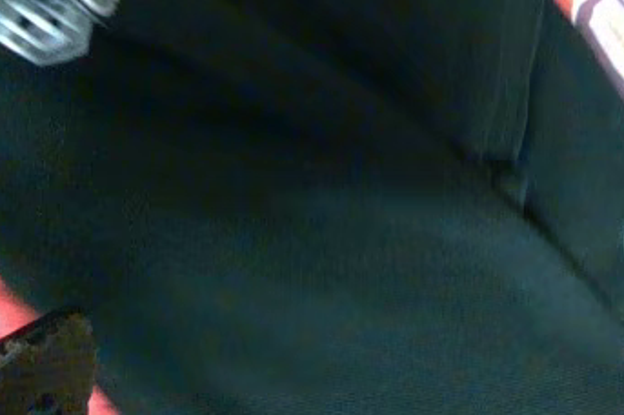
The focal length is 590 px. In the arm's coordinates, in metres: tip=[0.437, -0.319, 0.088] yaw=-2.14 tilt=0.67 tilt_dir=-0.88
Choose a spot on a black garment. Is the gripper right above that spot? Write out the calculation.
Black garment: pixel (295, 212)
Spot straight below the gripper: (317, 311)
Error right in the picture ~ -0.008 m
Error up in the picture ~ 0.028 m
Picture right, in the arm's axes = (cos(yaw), sin(yaw)) = (cos(-2.14), sin(-2.14)) = (-0.539, -0.842)
Picture up, in the arm's axes = (-sin(yaw), cos(yaw)) = (0.842, -0.539)
Move = error right * picture right + error up * picture up = -0.008 * (-0.539, -0.842) + 0.028 * (0.842, -0.539) = (0.028, -0.008) m
Target = tip + move = (0.437, -0.319) + (0.028, -0.008) = (0.465, -0.327) m
Length of the move = sqrt(0.028**2 + (-0.008)**2) = 0.029 m
Lined up (within 0.02 m)? 0.029 >= 0.02, so no
